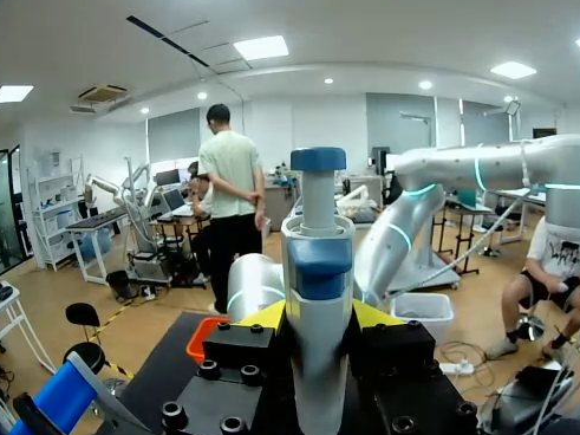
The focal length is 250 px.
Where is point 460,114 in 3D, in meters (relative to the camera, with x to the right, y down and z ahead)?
(3.921, -2.423, 4.511)

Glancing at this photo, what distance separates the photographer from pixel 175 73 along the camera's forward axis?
298.1 centimetres

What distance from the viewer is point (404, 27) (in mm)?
1933

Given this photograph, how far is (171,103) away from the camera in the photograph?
4.36 m

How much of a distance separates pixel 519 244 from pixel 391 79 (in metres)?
3.49

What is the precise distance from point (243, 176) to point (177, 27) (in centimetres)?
171.0

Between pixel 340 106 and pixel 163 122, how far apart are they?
14.062 ft

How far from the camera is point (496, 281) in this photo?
1.87 meters

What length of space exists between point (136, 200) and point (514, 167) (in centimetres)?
321.0

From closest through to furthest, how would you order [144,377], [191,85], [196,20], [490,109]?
[144,377]
[196,20]
[191,85]
[490,109]

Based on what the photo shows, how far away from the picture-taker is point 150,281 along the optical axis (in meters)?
2.44

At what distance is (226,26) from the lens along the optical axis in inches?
76.38

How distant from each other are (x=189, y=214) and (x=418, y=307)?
2161mm

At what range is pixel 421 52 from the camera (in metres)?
2.53

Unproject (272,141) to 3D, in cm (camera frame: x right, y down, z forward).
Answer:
(-39.2, -159.9, 512.6)

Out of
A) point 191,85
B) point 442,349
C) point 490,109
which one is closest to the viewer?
point 442,349

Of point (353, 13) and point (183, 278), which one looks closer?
point (353, 13)

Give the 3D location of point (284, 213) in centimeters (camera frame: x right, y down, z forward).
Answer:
(-9.5, -6.5, 405.3)

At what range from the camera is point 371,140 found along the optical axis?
5003mm

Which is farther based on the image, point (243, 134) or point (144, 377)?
point (243, 134)

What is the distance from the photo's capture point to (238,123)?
17.051 feet

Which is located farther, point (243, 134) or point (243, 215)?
point (243, 134)

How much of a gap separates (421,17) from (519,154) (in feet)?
8.02
